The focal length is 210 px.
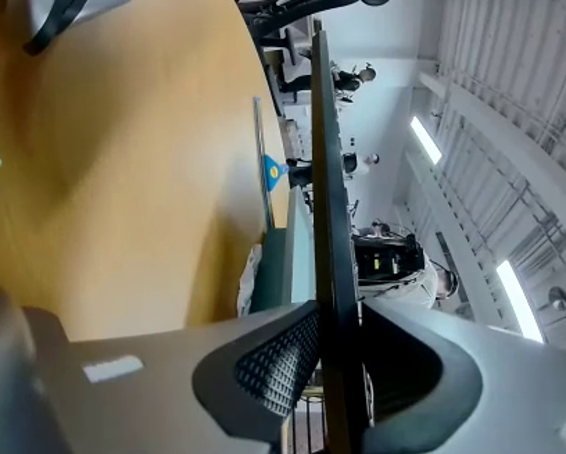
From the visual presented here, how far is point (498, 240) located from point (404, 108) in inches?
87.59

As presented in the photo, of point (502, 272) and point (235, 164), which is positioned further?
point (502, 272)

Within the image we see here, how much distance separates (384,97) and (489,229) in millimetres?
2235

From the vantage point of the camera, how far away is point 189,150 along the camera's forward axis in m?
0.26

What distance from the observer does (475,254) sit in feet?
6.17

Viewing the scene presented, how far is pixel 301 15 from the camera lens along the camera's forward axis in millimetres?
592

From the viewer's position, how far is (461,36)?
46.46 inches

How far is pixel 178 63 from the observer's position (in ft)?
0.70

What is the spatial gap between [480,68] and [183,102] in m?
2.63

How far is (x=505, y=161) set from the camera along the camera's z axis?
1199mm

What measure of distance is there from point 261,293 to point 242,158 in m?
0.25

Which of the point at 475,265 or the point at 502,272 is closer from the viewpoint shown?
the point at 502,272

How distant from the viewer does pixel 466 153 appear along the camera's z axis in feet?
5.75

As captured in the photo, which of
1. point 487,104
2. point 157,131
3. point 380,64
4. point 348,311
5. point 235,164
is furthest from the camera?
point 380,64

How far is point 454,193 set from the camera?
2122 mm

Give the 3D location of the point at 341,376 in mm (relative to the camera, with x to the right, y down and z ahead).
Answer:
(25, 78, 94)

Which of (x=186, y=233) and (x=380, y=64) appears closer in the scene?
(x=186, y=233)

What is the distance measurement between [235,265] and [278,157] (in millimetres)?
394

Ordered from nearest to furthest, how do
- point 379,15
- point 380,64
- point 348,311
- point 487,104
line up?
point 348,311 < point 487,104 < point 379,15 < point 380,64

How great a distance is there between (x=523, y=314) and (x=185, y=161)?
2.11 m

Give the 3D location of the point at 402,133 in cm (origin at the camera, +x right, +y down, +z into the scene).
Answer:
(183.7, -148.5, 271.9)

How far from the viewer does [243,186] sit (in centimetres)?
41.0

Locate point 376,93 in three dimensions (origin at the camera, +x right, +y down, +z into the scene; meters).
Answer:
(1.191, -1.842, 2.315)
